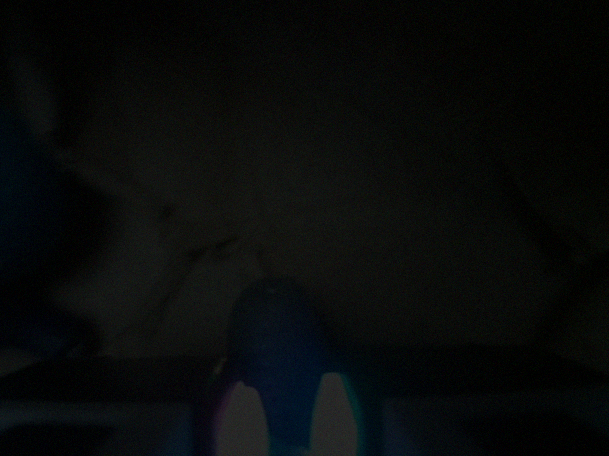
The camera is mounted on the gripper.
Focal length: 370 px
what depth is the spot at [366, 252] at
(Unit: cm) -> approx. 9.4 centimeters
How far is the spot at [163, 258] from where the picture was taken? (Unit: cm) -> approx. 8.8 centimeters
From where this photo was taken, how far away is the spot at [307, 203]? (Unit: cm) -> approx. 9.5 centimeters
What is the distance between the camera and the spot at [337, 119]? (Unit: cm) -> approx. 9.9 centimeters
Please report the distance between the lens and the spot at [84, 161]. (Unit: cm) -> approx. 8.0 centimeters
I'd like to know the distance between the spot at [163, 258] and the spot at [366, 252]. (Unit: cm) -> approx. 5.0 centimeters
